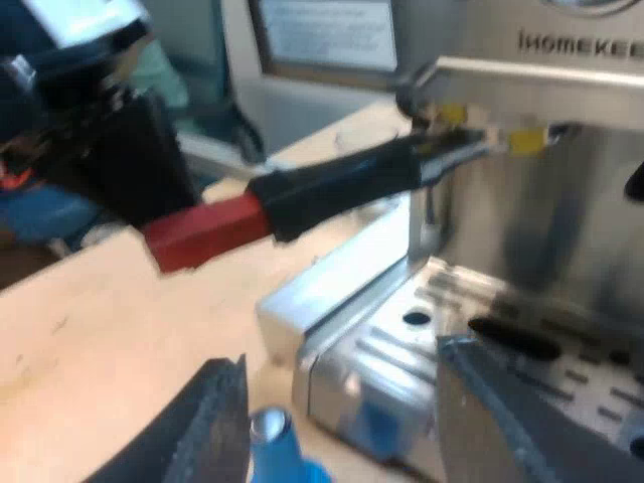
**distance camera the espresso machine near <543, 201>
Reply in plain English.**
The espresso machine near <543, 201> sits 35.3 cm from the camera.

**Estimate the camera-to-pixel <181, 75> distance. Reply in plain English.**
In camera coordinates, pixel <181, 75> has a depth of 124.4 cm.

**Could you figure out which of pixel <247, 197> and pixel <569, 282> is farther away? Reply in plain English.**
In this photo, of pixel <247, 197> and pixel <569, 282>, the more distant one is pixel <569, 282>.

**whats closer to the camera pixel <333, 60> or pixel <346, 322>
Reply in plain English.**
Measured from the camera, the closer of pixel <333, 60> and pixel <346, 322> is pixel <333, 60>.

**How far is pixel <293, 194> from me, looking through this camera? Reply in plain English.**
The camera sees pixel <293, 194> at a depth of 26.5 cm.

